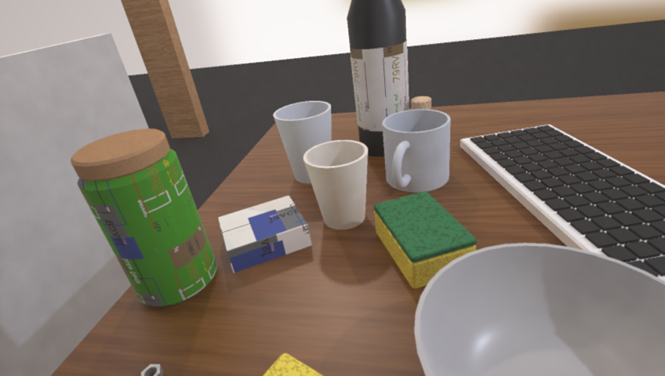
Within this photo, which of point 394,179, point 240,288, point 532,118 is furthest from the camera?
point 532,118

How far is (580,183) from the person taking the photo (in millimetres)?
384

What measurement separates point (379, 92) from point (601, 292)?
0.335 metres

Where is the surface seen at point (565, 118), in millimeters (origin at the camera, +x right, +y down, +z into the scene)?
(357, -106, 571)

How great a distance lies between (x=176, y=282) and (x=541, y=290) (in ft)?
0.936

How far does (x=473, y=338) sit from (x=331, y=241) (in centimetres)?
16.9

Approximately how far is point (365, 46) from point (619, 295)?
36.6 centimetres

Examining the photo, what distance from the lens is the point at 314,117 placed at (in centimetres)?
44.6

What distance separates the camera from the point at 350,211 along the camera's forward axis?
0.385 meters

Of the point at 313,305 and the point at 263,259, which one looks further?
the point at 263,259

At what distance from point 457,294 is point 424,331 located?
4.9cm

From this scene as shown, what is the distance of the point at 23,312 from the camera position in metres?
0.580

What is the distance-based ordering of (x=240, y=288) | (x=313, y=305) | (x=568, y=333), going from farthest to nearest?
(x=240, y=288)
(x=313, y=305)
(x=568, y=333)

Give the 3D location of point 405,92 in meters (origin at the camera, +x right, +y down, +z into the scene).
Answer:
(0.100, -0.130, 0.509)

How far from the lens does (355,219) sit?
0.394m

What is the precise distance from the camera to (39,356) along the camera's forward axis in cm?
60.3

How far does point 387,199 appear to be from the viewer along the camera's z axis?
439mm

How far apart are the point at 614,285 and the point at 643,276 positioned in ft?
0.057

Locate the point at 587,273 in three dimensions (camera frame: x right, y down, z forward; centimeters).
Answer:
(17.1, 5.8, 25.0)

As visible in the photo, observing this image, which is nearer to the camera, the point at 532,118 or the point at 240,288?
the point at 240,288

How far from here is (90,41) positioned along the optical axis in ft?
2.326

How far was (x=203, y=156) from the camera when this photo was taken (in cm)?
226.7
